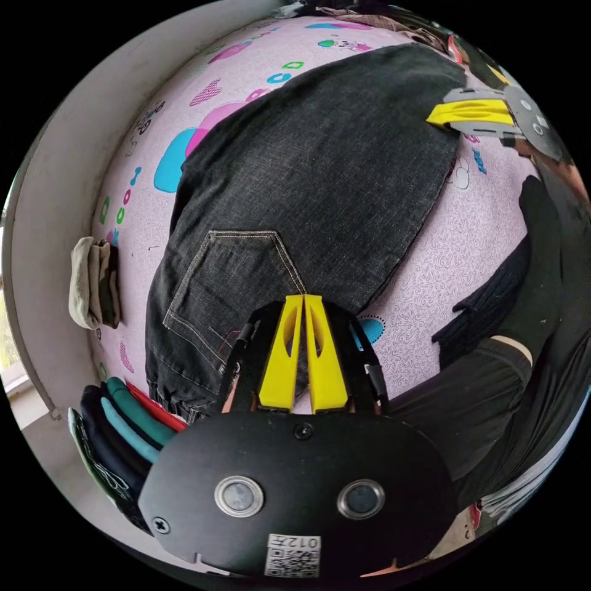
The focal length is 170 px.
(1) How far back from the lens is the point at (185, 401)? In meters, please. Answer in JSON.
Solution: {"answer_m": 0.239}
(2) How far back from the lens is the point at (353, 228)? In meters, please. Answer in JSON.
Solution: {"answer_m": 0.160}
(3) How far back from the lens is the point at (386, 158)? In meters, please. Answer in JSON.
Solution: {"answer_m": 0.137}
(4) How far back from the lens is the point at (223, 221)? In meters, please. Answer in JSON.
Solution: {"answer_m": 0.186}
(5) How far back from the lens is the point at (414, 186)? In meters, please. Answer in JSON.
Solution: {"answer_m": 0.134}
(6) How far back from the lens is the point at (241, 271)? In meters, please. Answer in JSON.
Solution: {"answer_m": 0.192}
